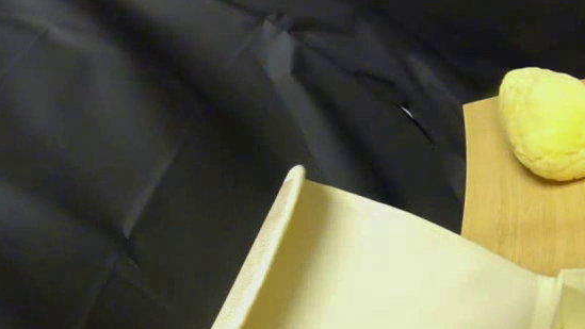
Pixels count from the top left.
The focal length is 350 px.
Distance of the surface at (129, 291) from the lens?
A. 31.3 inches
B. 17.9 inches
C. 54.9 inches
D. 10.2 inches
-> B. 17.9 inches
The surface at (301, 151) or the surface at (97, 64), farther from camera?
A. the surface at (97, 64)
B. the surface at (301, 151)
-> B. the surface at (301, 151)
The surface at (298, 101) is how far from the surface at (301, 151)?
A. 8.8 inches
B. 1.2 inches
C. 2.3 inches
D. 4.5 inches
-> D. 4.5 inches
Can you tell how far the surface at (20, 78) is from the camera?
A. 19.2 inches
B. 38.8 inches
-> A. 19.2 inches
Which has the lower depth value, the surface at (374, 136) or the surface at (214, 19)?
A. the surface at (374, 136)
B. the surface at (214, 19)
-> B. the surface at (214, 19)
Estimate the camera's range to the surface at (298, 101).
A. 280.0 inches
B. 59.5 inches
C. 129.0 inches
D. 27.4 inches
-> D. 27.4 inches
